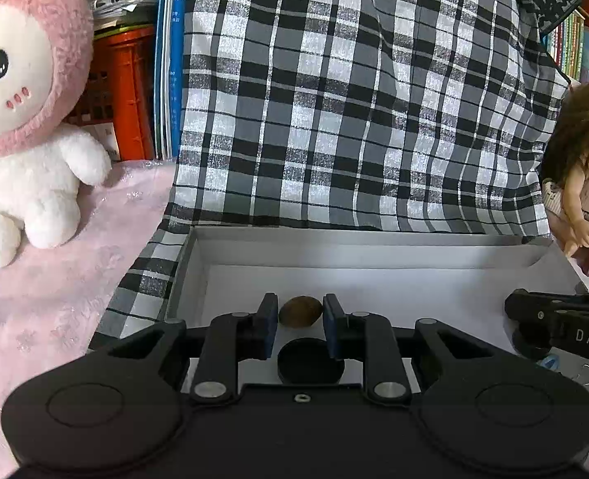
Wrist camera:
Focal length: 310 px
I'm trying to figure out if the point at (537,225) or the point at (299,311) is closer to the camera. Which?
the point at (299,311)
For the point at (436,246) and the point at (83,319), which is farther from the camera?
the point at (436,246)
In this picture, how far from the camera is the point at (227,54)?
19.2 cm
Depth estimate for the point at (132,92), please.
22.8 cm
How far from the camera would you say the point at (337,3) is?
18.3 cm
The point at (132,92) and the point at (337,3): distance?
19.4 cm
Roughly how far is the point at (537,225) from the point at (299,311) in the actual scene?
29.4 cm
